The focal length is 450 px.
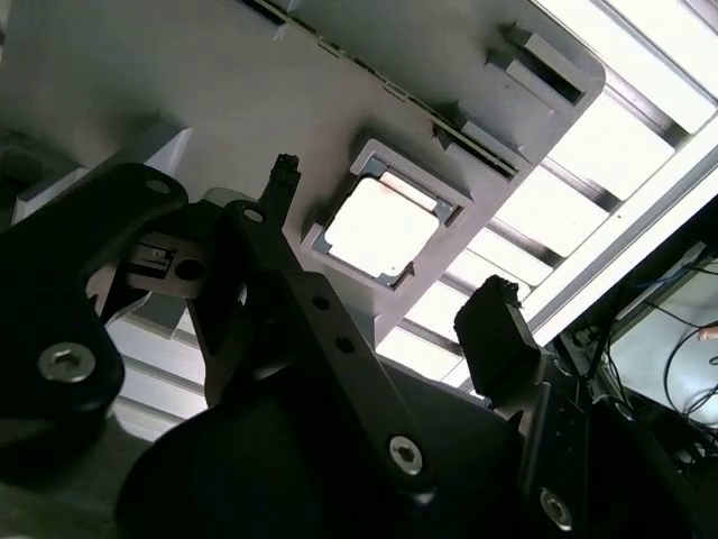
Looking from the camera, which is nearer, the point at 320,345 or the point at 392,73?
the point at 320,345

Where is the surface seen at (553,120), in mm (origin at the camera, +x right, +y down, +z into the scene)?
(85, -64, 192)

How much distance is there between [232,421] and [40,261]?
0.04 metres

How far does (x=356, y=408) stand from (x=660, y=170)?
0.716ft

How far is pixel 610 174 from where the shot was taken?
21.4cm

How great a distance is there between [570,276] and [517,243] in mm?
39

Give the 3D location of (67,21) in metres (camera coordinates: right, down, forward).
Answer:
(-0.114, -0.097, 0.174)

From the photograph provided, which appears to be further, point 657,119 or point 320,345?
point 657,119

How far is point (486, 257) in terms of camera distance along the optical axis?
0.24 m

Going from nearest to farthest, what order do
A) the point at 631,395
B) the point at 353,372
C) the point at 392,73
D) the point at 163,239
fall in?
the point at 353,372 < the point at 163,239 < the point at 392,73 < the point at 631,395

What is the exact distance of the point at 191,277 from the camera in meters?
0.10

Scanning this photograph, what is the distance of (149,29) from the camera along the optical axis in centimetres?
17.5

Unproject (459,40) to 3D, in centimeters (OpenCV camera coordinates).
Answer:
(4.1, -9.0, 17.6)

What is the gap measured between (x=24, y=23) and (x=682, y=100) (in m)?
0.28

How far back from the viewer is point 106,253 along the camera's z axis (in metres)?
0.08

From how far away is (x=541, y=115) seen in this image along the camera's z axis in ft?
0.63

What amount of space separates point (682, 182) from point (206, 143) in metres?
0.23

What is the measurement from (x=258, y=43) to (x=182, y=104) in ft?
0.14

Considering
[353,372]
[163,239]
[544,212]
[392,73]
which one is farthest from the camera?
[544,212]

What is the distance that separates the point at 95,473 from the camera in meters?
0.06

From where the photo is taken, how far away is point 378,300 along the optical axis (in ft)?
0.81

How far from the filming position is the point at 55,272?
2.70 inches
